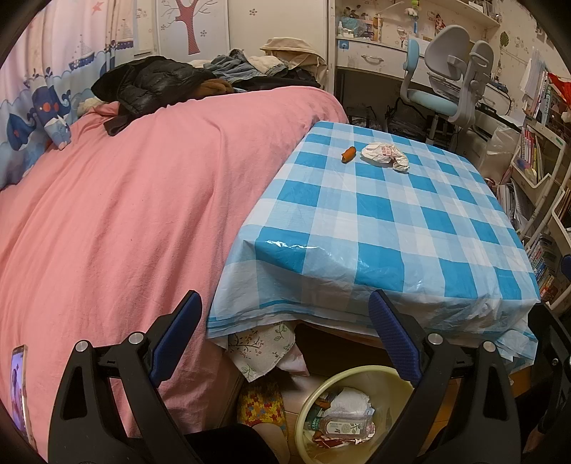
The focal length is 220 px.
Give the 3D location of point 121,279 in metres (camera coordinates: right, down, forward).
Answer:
(-0.159, 0.046, 0.168)

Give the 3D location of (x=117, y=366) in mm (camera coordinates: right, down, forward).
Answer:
(-55, 45, 47)

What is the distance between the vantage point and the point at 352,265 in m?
0.218

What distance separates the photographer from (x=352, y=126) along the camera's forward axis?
0.547 metres

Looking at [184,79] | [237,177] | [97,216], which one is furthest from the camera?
[184,79]

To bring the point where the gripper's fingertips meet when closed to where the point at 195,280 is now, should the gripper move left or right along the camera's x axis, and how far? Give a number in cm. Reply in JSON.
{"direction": "left", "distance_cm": 9.3}

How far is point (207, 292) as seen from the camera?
217mm

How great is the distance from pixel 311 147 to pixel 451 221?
30.6 centimetres

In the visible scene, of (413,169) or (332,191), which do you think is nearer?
(332,191)

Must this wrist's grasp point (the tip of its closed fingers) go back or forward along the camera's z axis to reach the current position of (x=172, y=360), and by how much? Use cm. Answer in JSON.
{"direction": "back", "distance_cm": 6.3}

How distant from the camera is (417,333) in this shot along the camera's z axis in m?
0.071

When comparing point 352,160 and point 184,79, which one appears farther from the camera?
point 184,79

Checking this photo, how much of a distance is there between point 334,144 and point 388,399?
56.7cm

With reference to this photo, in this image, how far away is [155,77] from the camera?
24.90 inches

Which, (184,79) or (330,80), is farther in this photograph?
(330,80)

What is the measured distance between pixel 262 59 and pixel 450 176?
3.242 ft

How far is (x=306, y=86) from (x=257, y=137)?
674 mm

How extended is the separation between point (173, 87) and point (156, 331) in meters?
0.925

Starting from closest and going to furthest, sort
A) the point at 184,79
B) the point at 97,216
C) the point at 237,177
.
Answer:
the point at 97,216, the point at 237,177, the point at 184,79

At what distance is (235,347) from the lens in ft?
0.868

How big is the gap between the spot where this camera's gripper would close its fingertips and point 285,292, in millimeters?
135

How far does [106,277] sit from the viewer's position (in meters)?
0.162

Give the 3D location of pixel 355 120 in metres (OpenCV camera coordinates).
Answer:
(0.513, -0.807, 1.377)

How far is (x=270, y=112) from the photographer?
0.475 m

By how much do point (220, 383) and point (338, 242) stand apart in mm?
249

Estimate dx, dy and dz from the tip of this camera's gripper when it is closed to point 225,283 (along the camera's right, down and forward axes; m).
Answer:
(-0.063, 0.021, 0.099)

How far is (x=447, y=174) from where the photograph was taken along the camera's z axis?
1.272 ft
